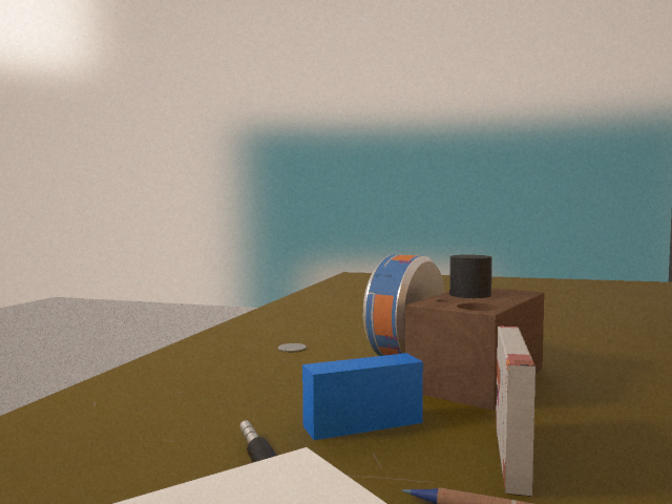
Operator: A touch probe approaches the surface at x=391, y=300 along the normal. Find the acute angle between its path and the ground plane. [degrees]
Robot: 17
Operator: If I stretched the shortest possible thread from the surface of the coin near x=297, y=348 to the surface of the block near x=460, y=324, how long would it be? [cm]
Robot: 12
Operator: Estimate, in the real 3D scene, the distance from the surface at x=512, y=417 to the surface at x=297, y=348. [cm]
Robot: 27
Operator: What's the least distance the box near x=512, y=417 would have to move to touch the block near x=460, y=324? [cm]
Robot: 3
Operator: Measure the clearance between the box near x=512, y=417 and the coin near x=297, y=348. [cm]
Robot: 20
